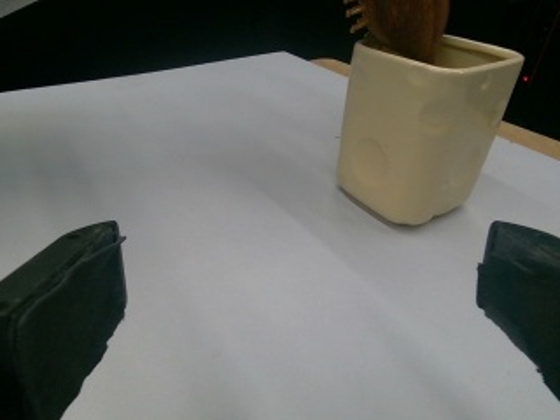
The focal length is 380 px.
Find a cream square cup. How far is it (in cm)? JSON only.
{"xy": [426, 109], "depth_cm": 21.0}
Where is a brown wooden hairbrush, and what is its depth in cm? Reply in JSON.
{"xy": [405, 23], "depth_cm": 22.8}
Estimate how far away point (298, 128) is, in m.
0.395
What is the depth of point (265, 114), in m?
0.423
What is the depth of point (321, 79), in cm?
52.4
